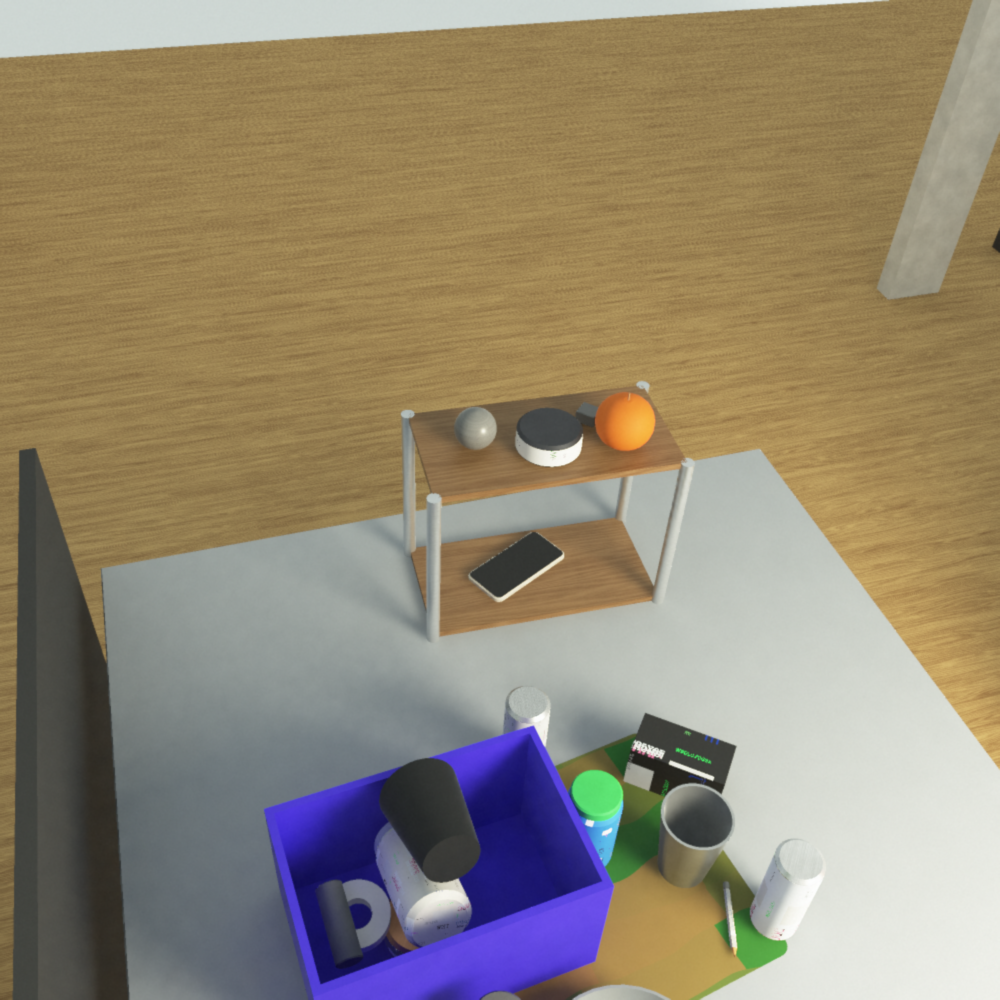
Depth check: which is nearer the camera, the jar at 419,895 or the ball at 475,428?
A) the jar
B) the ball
A
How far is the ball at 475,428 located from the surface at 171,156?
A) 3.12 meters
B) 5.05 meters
A
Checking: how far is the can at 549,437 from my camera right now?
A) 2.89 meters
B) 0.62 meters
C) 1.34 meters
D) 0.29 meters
C
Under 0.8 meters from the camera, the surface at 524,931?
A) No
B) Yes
A
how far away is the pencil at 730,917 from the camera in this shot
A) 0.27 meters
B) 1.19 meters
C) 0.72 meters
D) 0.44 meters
B
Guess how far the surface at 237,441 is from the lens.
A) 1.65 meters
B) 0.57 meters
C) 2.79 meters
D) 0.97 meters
C
